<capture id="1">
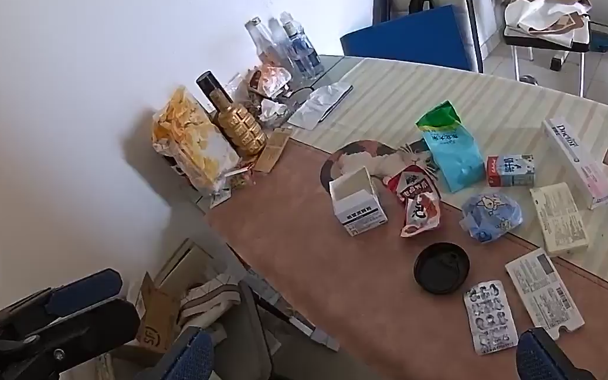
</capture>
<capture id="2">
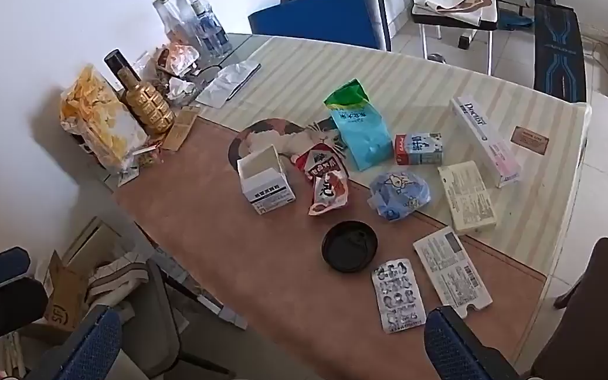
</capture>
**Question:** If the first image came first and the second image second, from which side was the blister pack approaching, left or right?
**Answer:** right

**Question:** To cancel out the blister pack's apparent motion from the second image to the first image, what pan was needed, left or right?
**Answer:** right

